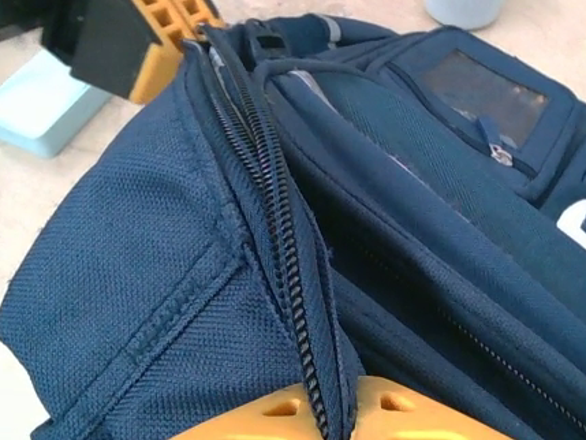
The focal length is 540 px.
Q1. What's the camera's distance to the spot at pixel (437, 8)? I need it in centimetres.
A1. 48.4 centimetres

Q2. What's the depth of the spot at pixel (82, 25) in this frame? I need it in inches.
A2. 8.9 inches

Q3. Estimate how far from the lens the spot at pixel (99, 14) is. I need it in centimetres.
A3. 22.2 centimetres

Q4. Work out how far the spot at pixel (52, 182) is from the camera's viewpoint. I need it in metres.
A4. 0.418 metres

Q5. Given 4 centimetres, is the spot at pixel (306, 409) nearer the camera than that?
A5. no

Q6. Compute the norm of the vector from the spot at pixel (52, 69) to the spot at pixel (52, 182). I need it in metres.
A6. 0.100 metres

